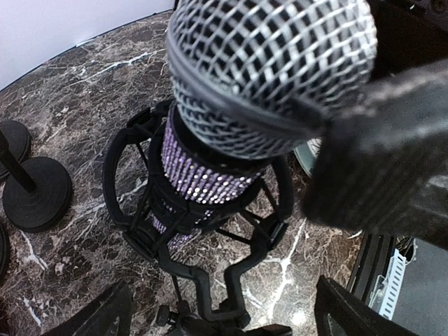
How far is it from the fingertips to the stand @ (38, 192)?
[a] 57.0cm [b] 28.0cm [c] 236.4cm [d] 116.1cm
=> b
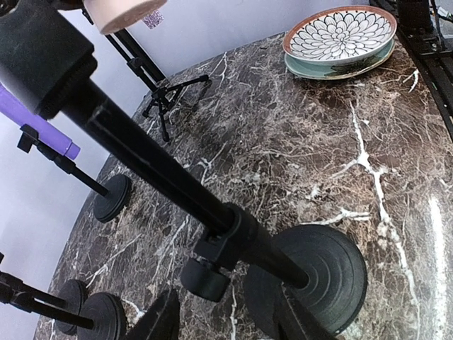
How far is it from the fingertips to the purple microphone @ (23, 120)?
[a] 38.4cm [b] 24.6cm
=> a
